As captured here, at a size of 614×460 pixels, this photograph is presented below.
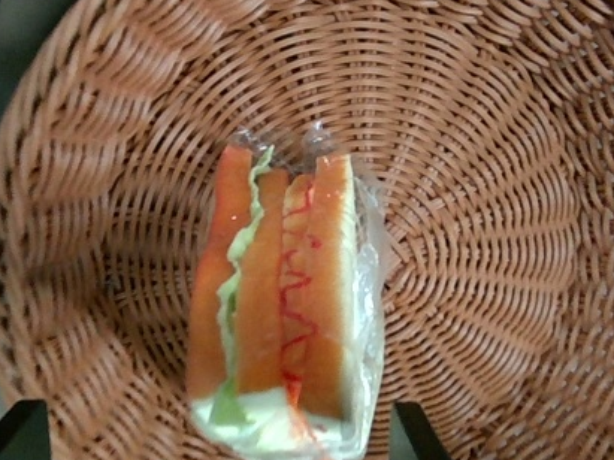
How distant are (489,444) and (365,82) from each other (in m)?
0.18

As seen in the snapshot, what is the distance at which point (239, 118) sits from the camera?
0.774 feet

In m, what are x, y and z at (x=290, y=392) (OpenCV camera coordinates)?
(-0.004, 0.039, 0.140)

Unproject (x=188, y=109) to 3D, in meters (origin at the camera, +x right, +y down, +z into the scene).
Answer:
(-0.048, -0.049, 0.234)

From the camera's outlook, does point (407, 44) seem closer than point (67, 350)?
No

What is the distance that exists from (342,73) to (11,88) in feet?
0.45

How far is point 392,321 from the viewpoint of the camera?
0.27 m

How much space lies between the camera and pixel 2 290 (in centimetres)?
19.7

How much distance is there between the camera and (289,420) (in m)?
0.14

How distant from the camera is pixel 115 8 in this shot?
181 mm

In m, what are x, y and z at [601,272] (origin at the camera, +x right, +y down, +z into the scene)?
(0.136, 0.020, 0.279)

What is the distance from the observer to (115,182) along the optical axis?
237 mm

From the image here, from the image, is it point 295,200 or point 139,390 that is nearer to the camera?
point 295,200

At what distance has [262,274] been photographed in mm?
173

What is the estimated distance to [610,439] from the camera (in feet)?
0.86

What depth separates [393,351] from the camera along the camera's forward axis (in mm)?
270

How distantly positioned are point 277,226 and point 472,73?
0.12 metres

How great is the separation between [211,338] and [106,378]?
104 mm

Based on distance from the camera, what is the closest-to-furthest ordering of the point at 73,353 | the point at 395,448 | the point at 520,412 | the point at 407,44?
1. the point at 395,448
2. the point at 73,353
3. the point at 407,44
4. the point at 520,412

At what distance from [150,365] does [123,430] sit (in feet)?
0.10

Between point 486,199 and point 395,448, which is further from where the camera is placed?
point 486,199

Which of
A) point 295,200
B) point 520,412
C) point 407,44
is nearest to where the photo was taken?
point 295,200

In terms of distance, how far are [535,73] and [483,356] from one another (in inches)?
5.14
